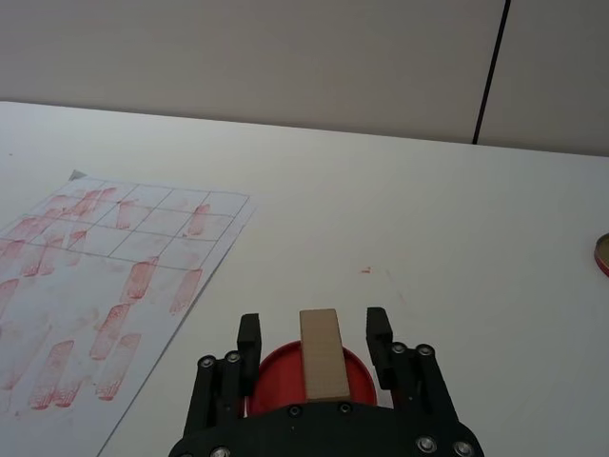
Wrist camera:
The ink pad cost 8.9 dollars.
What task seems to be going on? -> A robot seems to be using a block to stamp red marks on a sheet of paper.
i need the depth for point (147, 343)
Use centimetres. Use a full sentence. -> Point (147, 343) has a depth from the camera of 22.2 cm.
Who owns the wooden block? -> The photo can't show who owns the wooden block.
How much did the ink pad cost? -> The ink pad cost 8.9 dollars.
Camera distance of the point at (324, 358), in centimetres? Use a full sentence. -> The camera sees the point at (324, 358) at a depth of 14.8 cm.
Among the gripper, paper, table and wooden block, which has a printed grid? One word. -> Paper
